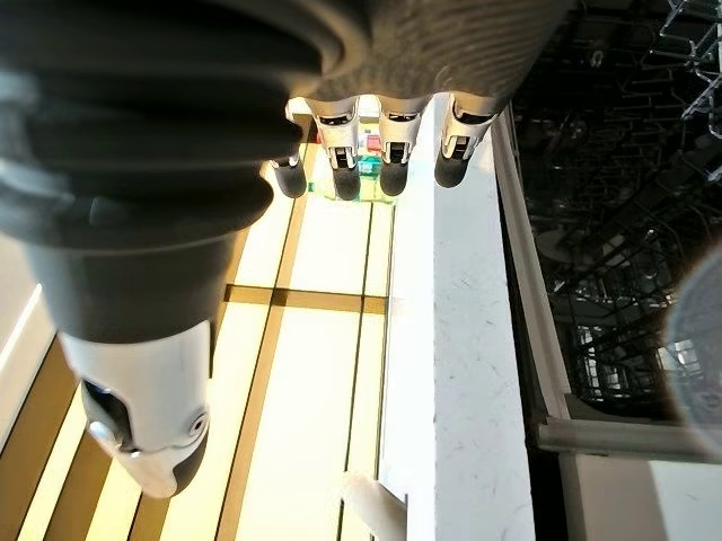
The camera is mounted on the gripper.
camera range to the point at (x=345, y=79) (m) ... 0.09
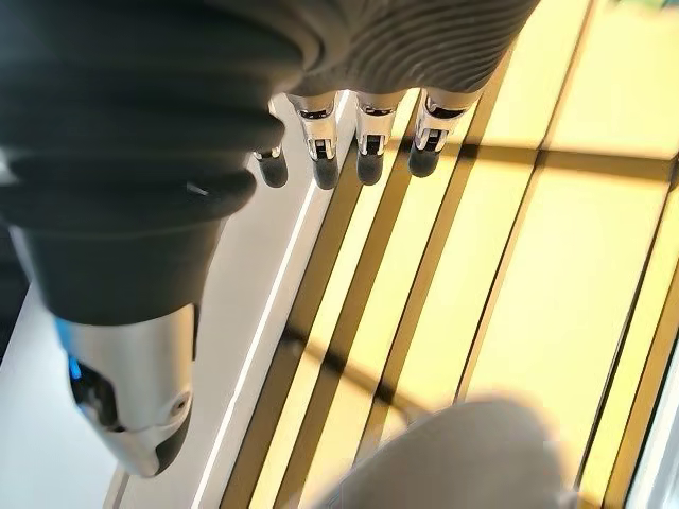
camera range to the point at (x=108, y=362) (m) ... 0.08
